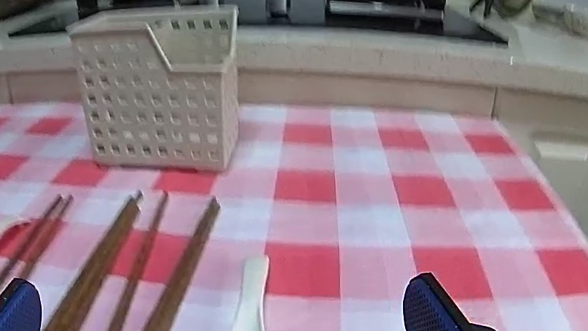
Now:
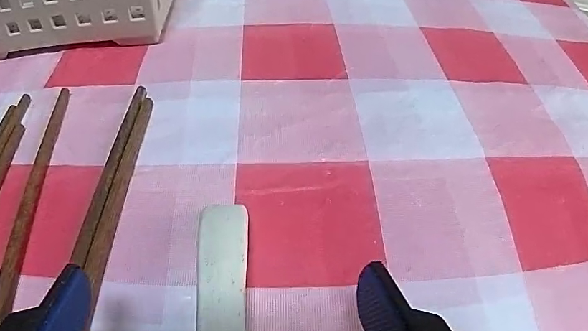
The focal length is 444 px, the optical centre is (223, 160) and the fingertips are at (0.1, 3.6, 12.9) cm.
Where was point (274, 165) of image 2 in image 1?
[287, 244]
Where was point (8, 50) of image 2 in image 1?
[122, 163]
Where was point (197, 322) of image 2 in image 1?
[238, 306]
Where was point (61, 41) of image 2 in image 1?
[160, 163]
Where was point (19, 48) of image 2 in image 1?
[130, 162]
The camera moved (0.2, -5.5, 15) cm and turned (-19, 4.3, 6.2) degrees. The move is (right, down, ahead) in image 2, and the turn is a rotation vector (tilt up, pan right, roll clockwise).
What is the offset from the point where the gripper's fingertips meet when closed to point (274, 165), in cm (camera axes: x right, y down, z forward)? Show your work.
Same point in image 1: (287, 244)
Lens distortion: small
With the camera's turn undone = (287, 244) rotated by (19, -4.3, -6.2) degrees = (253, 90)
Shift in y = 90 - 165 = -75 px
Pixels from centre = 90 - 160 = -70 px
Depth = (focal length × move down - pixels from centre × move ahead) / shift = (444 × (-5.5) - (-70) × 15) / (-75) = (-2442 - (-1050)) / (-75) = -1392 / (-75) = 18.6 cm
Right of the camera = (x - centre x) × depth / focal length = (274 - 223) × 18.6 / 444 = 2.1 cm
Down from the camera = (y - centre y) × depth / focal length = (165 - 160) × 18.6 / 444 = 0.2 cm
From the fingertips = (right, down, depth) - fingertips = (2.1, 0.2, 18.6) - (0.1, 3.6, 12.9) = (2.0, -3.4, 5.7) cm
Between the fingers? no
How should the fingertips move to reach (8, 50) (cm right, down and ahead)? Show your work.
Same point in image 1: (122, 163)
Lens distortion: too large to triangulate
Estimated depth ≈ 26.4 cm
Right of the camera ≈ -14.3 cm
Down from the camera ≈ -7.3 cm
From the fingertips = (right, down, depth) - fingertips = (-14.3, -7.3, 26.4) - (0.1, 3.6, 12.9) = (-14.4, -10.9, 13.5) cm
Between the fingers? no
